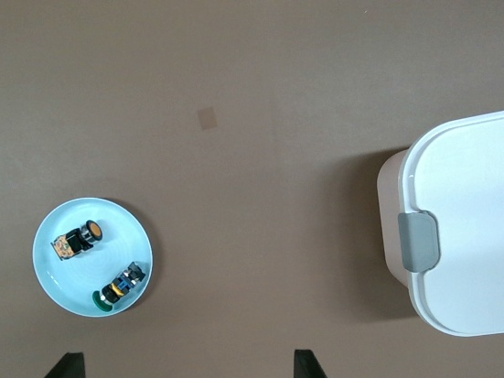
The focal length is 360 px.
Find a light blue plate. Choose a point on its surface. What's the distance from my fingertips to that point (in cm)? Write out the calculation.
Where the fingertips would meet: pixel (191, 357), depth ≈ 16.4 cm
Light blue plate: pixel (69, 281), depth ≈ 55.8 cm
Forward = object depth - fingertip depth = 55.8 - 16.4 = 39.4 cm
Right of the fingertips ≈ -21.7 cm
Down from the fingertips ≈ 2.9 cm
Straight-line distance = √(forward² + right² + down²) = √(39.4² + (-21.7)² + 2.9²) = 45.1 cm
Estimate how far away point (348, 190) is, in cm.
52.0
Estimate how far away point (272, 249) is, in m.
0.537
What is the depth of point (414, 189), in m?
0.366
